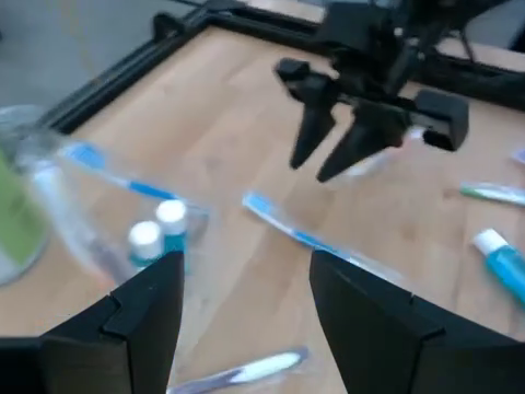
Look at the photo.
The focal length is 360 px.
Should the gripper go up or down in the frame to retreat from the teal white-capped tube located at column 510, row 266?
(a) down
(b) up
(b)

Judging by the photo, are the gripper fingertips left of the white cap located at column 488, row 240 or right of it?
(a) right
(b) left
(b)

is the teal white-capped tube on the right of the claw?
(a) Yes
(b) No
(a)

